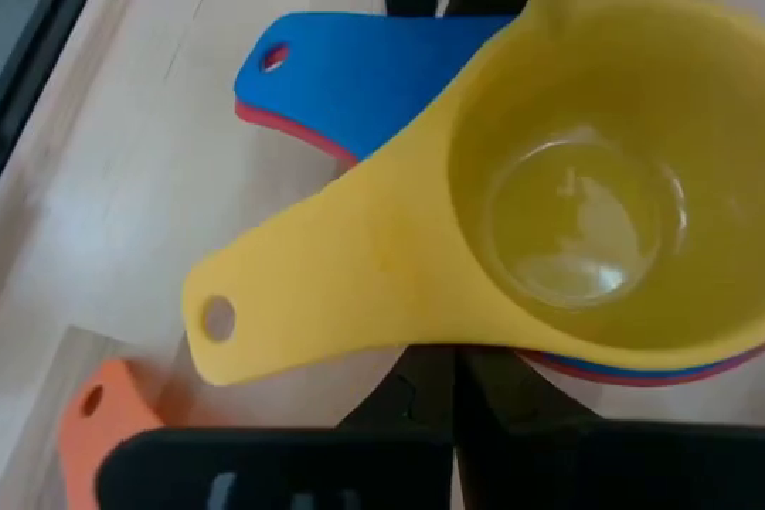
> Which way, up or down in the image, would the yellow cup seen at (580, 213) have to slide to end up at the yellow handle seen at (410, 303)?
down
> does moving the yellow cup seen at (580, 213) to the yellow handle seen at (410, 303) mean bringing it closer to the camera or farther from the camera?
closer
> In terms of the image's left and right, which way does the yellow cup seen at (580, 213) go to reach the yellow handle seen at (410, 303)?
left
